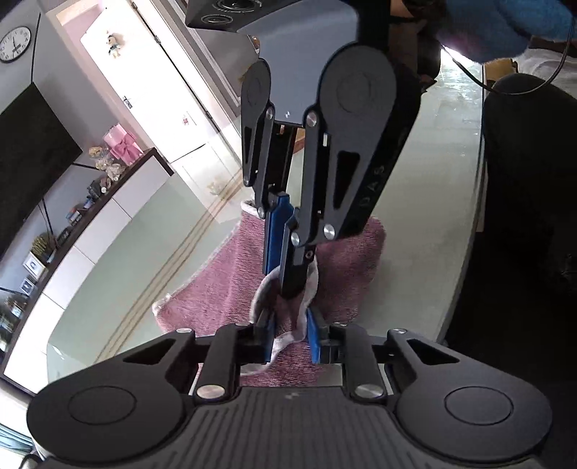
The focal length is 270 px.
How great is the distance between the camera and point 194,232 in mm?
359

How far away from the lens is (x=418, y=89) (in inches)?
2.95

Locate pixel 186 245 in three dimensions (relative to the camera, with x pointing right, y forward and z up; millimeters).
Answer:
(-140, 345, 3)

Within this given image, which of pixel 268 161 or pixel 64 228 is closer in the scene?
pixel 268 161

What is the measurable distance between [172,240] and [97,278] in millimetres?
240

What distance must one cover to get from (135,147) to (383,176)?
74.32 inches

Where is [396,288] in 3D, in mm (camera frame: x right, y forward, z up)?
(73, 178, -28)

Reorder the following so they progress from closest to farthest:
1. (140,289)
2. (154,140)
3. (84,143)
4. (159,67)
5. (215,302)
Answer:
1. (215,302)
2. (140,289)
3. (84,143)
4. (159,67)
5. (154,140)

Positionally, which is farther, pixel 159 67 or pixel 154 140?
pixel 154 140

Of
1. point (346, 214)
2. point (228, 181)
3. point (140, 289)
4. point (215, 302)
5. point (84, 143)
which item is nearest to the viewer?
point (346, 214)

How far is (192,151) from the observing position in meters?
2.599

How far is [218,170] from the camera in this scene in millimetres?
470

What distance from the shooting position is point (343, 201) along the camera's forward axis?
10.6 cm

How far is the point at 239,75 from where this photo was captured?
6.951 ft

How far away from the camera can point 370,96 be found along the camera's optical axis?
0.082 meters

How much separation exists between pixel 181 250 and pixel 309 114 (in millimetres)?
285

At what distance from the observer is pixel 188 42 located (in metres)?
1.675

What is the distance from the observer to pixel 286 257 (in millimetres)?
144

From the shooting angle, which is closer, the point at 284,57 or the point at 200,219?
the point at 284,57

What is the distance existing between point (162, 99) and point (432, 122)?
8.783ft

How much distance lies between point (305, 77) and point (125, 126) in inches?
78.40

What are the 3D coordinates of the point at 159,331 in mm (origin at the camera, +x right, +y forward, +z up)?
(-141, 255, -89)

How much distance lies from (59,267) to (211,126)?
1.855 m
